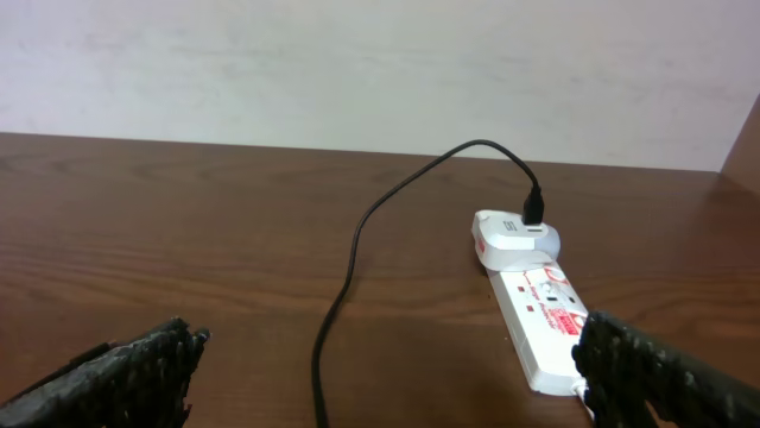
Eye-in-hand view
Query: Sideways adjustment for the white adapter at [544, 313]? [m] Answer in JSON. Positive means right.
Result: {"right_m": 0.132}
